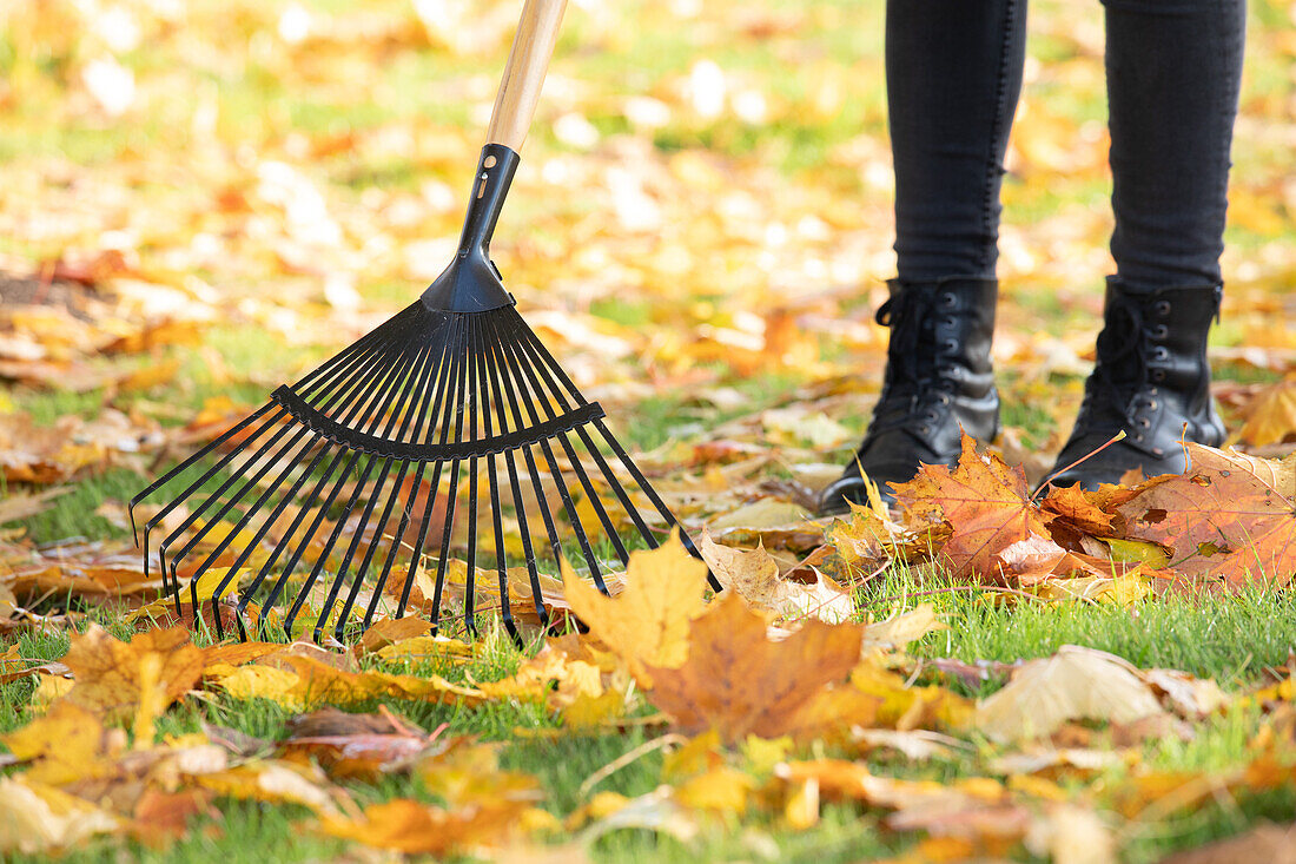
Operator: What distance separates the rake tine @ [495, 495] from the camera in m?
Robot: 1.18
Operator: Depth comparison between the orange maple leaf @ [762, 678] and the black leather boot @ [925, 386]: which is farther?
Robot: black leather boot
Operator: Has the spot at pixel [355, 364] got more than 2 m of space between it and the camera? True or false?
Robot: false
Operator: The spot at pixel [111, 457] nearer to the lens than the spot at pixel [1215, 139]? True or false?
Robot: false
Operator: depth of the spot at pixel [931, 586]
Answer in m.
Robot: 1.19
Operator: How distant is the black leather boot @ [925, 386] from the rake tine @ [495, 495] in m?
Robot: 0.42
